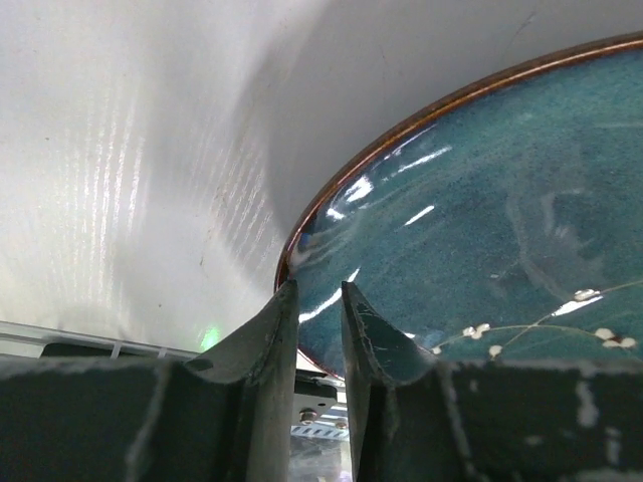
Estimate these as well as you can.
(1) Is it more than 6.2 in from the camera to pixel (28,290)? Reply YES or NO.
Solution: YES
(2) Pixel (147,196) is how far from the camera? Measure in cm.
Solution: around 15.4 cm
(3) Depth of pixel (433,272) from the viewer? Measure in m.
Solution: around 0.181 m
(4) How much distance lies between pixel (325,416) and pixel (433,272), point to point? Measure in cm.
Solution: around 21.7 cm
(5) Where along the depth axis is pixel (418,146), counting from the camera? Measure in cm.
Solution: around 12.8 cm
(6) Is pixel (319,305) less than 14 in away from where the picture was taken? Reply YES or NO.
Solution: YES
